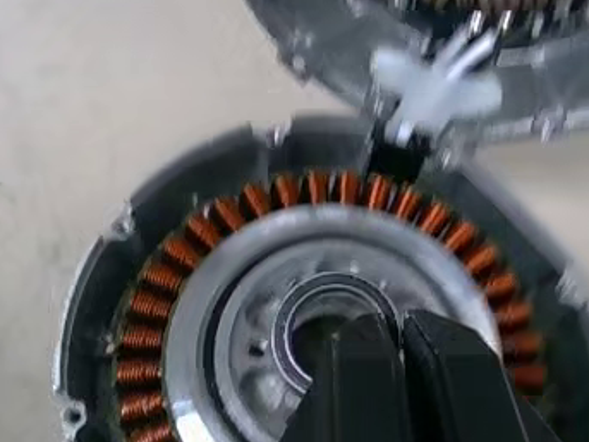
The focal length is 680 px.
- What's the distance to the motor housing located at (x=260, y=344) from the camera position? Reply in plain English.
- Close to 0.119 m.
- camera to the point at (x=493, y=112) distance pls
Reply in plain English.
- Its depth is about 0.127 m.
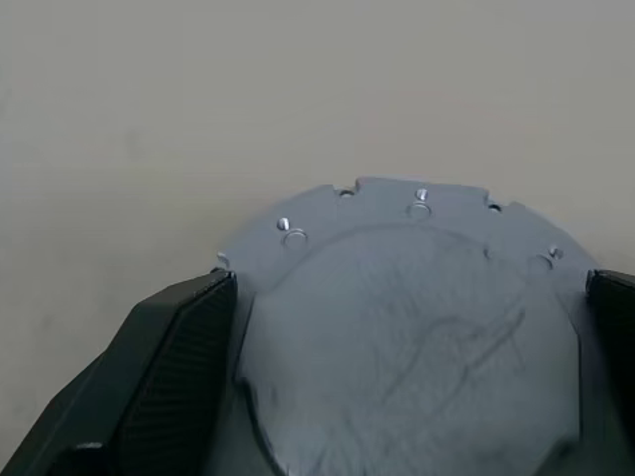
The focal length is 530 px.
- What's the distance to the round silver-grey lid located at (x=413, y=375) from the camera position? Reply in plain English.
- Close to 0.083 m.
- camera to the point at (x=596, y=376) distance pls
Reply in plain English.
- Its depth is about 0.083 m.
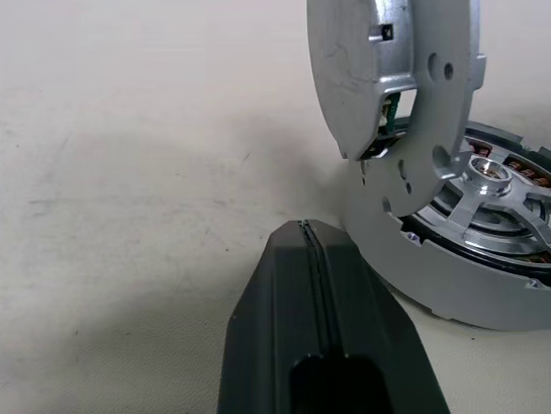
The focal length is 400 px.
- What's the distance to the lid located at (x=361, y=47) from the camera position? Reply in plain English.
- Close to 0.092 m.
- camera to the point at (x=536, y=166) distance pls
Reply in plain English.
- Its depth is about 0.149 m.
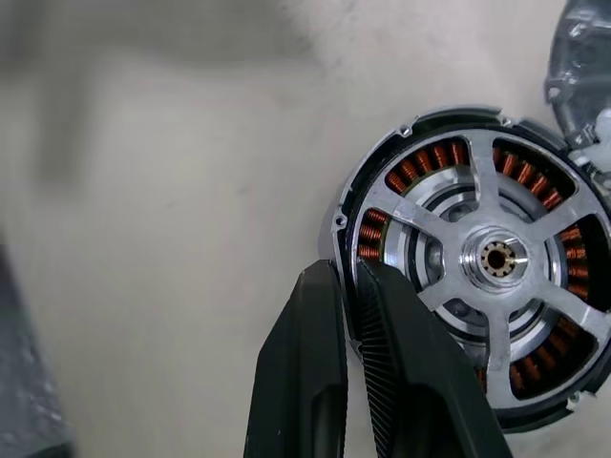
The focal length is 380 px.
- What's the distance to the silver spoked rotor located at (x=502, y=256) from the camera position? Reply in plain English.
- Close to 0.098 m.
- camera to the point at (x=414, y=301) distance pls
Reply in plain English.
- Its depth is about 0.074 m.
